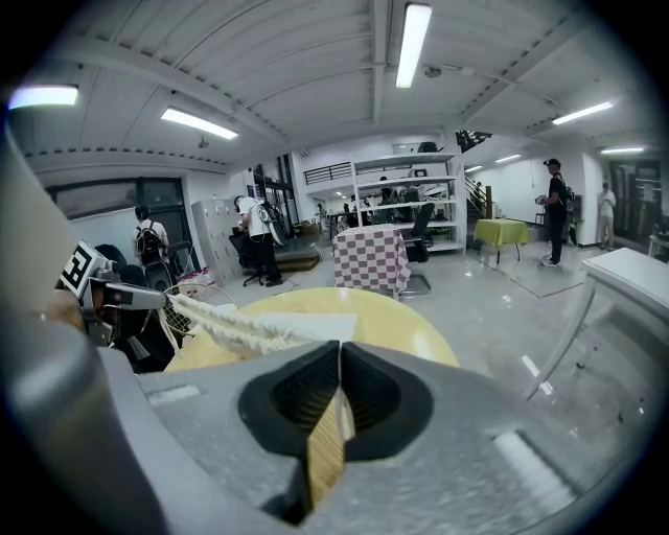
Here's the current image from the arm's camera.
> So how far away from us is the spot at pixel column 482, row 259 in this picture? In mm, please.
2166 millimetres
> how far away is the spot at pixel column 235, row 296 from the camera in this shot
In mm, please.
2418 millimetres
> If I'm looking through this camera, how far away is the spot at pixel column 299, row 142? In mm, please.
2949 millimetres
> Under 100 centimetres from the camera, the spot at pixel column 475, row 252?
nope
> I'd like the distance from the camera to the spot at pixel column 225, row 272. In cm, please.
311.6 centimetres
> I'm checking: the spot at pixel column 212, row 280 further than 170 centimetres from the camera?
yep
